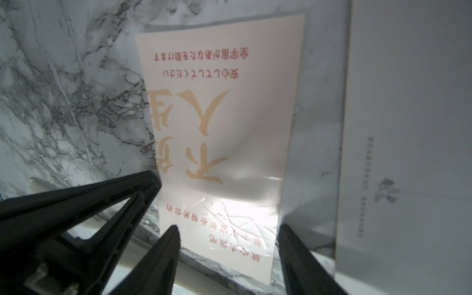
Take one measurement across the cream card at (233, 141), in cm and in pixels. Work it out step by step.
True size ~ 15.1 cm
Endpoints: (219, 25), (250, 276)
Size in the image = sqrt((250 - 219)**2 + (276 - 25)**2) = 253 px
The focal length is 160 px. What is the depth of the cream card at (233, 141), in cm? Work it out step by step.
Depth = focal length * true size / size in the image = 160 * 15.1 / 253 = 9.5 cm
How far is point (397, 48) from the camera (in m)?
0.062
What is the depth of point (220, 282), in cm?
13.3
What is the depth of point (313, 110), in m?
0.078
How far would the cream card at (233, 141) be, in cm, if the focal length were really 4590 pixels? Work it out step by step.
Depth = focal length * true size / size in the image = 4590 * 15.1 / 253 = 273.9 cm
